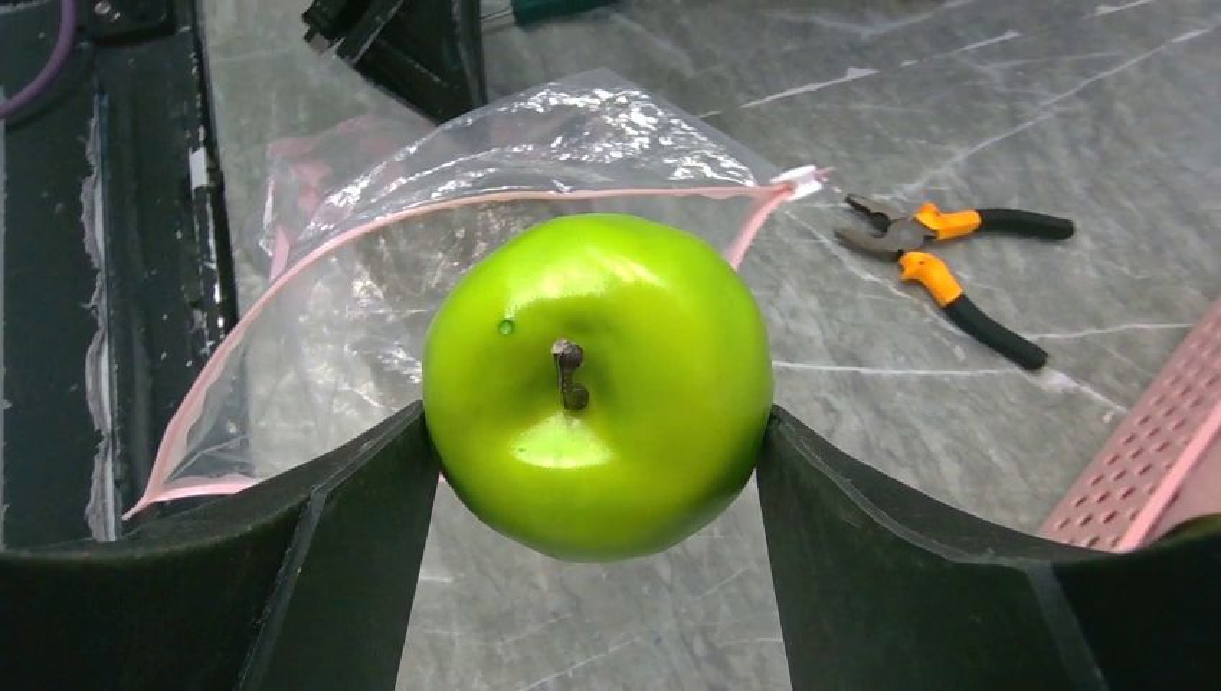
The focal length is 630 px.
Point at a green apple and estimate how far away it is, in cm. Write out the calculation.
Pixel: (599, 385)
Endpoints: (424, 387), (772, 387)
Apparent span = 772 - 424 = 348 px
Real span ≈ 7.0 cm
Distance = focal length * real span / apparent span = 630 * 7.0 / 348 = 12.7 cm
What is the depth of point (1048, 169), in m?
0.40
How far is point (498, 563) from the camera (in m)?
0.31
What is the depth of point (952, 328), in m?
0.36
